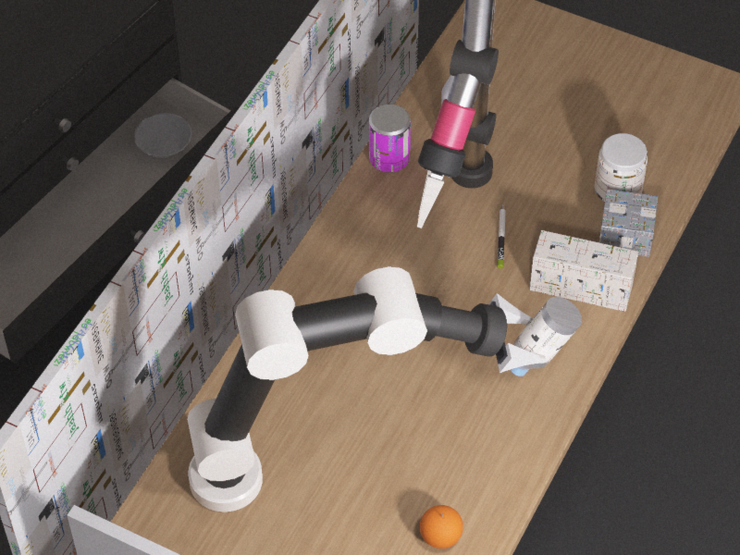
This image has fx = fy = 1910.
> Report the depth value at the box near (629, 220).
A. 3.3 m
B. 0.7 m
C. 7.0 m
D. 1.6 m
A.
> Report the depth value at the can near (389, 138).
A. 3.4 m
B. 1.7 m
A.
> Report the depth value at the spot at (450, 524).
A. 5.6 m
B. 3.0 m
B.
> Report the depth value at the spot at (507, 225).
A. 3.4 m
B. 2.3 m
C. 4.9 m
A.
